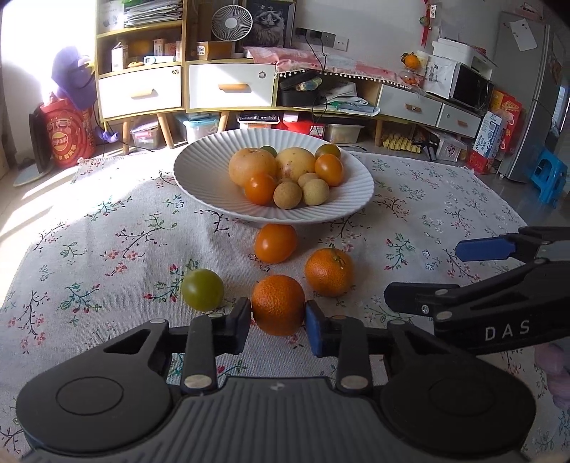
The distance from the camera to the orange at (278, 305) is 13.7 centimeters.
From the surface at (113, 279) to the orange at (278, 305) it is 13.4 centimeters.
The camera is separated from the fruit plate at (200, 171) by 26.5 centimeters.
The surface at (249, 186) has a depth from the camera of 24.1 centimeters.
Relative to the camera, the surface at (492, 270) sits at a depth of 23.2 centimeters.
